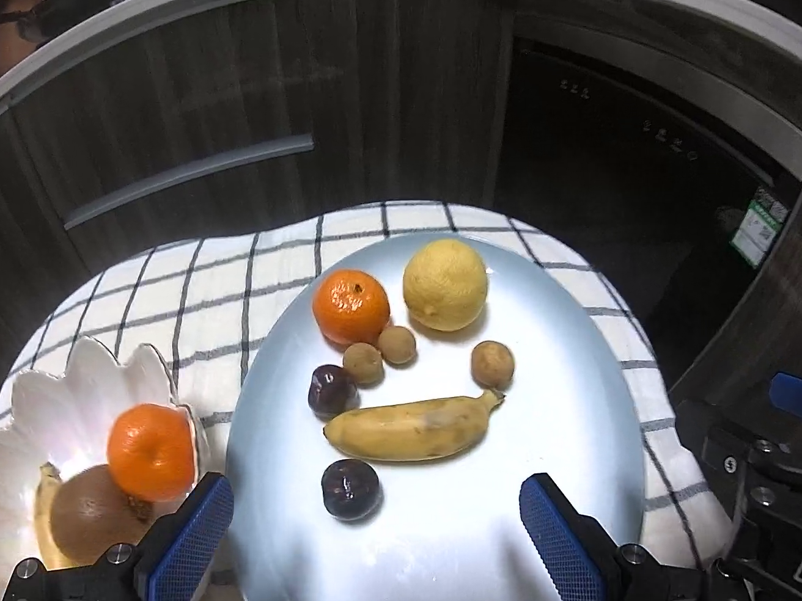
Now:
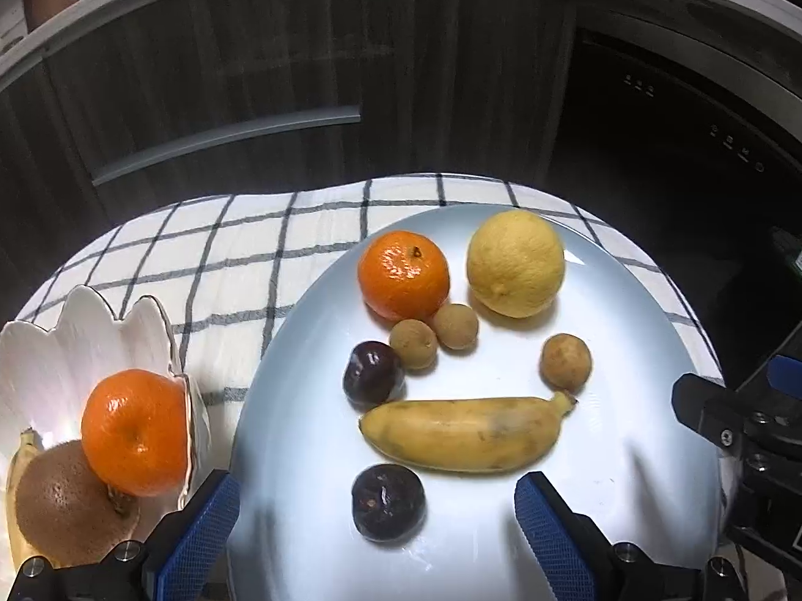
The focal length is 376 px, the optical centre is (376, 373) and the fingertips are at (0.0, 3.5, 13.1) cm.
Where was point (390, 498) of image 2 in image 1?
[351, 484]
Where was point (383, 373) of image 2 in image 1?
[338, 389]
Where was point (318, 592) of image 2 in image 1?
[302, 567]
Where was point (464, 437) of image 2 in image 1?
[405, 433]
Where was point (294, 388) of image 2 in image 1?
[270, 406]
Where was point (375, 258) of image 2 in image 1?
[325, 295]
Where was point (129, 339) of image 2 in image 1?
[131, 379]
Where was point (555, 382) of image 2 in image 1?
[484, 381]
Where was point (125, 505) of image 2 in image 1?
[145, 512]
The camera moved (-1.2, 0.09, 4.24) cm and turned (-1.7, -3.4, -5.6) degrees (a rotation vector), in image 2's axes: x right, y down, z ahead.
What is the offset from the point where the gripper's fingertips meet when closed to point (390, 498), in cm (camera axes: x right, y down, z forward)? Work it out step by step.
In image 1: (351, 484)
Lens distortion: small
With the camera's turn undone = (351, 484) rotated by (1.7, 3.4, 5.6) degrees = (363, 470)
Shift in y = 470 - 498 = -28 px
Pixels from centre = 470 - 373 = 97 px
Depth = (focal length · move down - pixels from centre · move ahead) / shift = (376 · 0.09 - 97 · 4.24) / (-28) = (33.84 - 411.28) / (-28) = -377.44 / (-28) = 13.5 cm
Right of the camera ≈ 0.5 cm
Down from the camera ≈ 4.7 cm
From the fingertips = (right, down, depth) - fingertips = (0.5, 4.7, 13.5) - (0.0, 3.5, 13.1) = (0.5, 1.2, 0.4) cm
If I closed now, would that point be between the fingertips? maybe
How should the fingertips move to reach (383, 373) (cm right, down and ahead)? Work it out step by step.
In image 1: (338, 389)
Lens distortion: small
With the camera's turn undone = (338, 389) rotated by (1.7, 3.4, 5.6) degrees = (360, 375)
Shift in x = 360 - 383 = -23 px
Pixels from centre = 360 - 376 = -16 px
Depth = (focal length · move right - pixels from centre · move ahead) / shift = (376 · (-1.2) - (-16) · 4.24) / (-23) = (-451.2 - (-67.84)) / (-23) = -383.36 / (-23) = 16.7 cm
Right of the camera = (x - centre x) · depth / focal length = (383 - 376) · 16.7 / 376 = 0.3 cm
Down from the camera = (y - centre y) · depth / focal length = (373 - 373) · 16.7 / 376 = 0.0 cm
From the fingertips = (right, down, depth) - fingertips = (0.3, 0.0, 16.7) - (0.0, 3.5, 13.1) = (0.3, -3.5, 3.6) cm
If I closed now, would that point be between the fingertips? no
